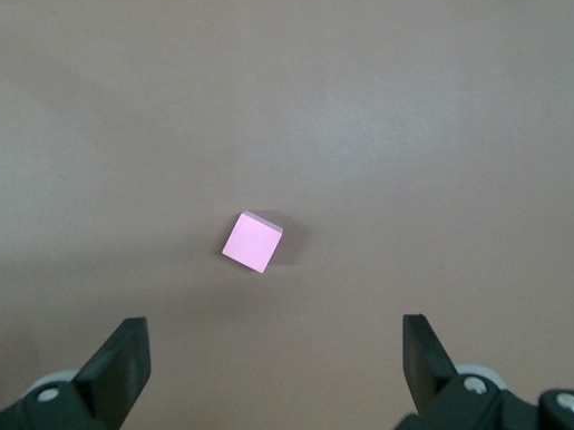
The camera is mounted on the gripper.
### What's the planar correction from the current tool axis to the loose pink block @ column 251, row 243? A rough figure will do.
left: 0.06 meters, down: 0.09 meters

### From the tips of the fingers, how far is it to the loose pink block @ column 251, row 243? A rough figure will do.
0.42 meters

